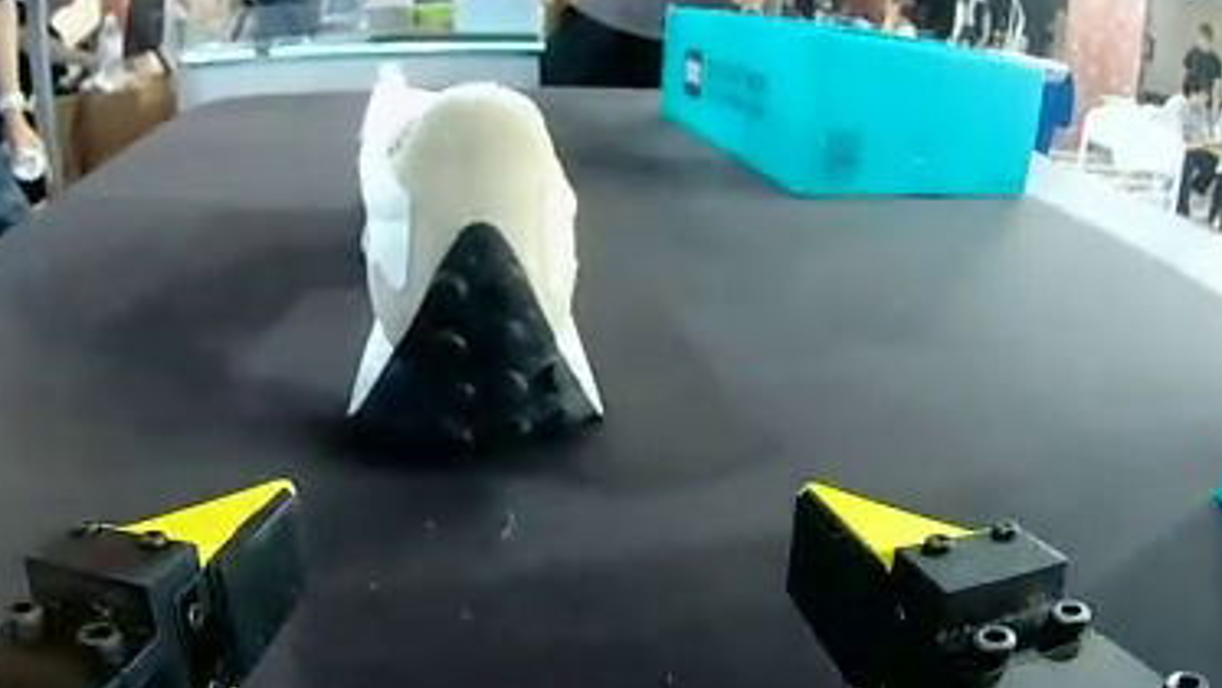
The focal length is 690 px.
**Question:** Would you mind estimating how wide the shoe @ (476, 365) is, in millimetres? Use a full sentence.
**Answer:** Edge to edge, the shoe @ (476, 365) spans 71 mm.

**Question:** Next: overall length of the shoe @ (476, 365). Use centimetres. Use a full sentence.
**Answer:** The longest measurement of the shoe @ (476, 365) is around 12.1 cm.

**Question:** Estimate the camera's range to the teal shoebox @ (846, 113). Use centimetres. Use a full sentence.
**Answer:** The teal shoebox @ (846, 113) has a depth from the camera of 52.8 cm.

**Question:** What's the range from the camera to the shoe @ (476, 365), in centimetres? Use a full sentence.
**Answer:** The shoe @ (476, 365) lies at roughly 22.0 cm from the camera.

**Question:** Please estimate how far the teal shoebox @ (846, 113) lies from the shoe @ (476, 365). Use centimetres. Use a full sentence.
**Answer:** The distance of the teal shoebox @ (846, 113) from the shoe @ (476, 365) is about 43.7 cm.

